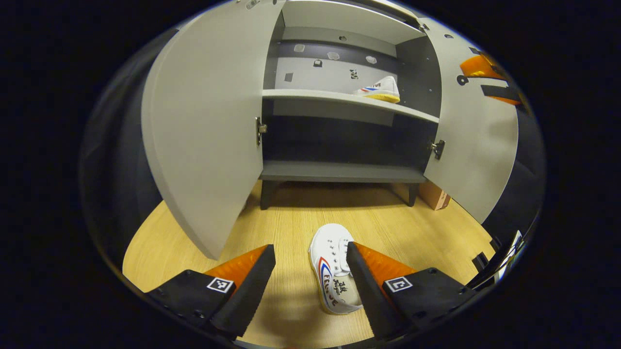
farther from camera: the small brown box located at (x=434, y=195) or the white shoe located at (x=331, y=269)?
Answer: small brown box
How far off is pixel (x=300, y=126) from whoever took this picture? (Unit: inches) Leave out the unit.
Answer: 23.0
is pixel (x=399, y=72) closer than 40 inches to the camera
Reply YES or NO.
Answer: YES
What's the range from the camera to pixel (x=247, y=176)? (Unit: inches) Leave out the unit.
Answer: 10.3
